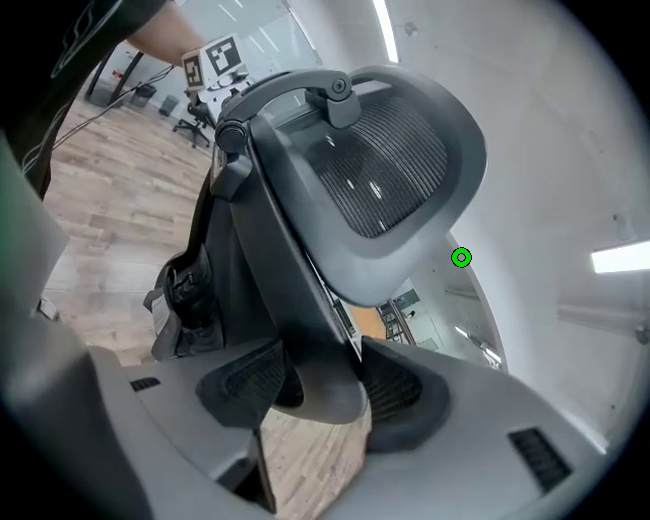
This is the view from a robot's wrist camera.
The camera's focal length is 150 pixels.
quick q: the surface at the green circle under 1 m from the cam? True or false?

false

